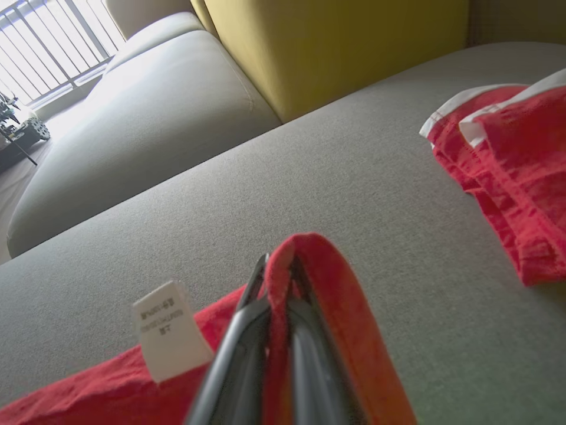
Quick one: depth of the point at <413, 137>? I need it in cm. 23.7 centimetres.
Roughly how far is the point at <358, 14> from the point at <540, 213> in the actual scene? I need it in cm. 37.3 centimetres.
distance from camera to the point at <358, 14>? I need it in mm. 389 millimetres.
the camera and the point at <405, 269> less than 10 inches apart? Yes.
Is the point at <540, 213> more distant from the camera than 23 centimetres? No.
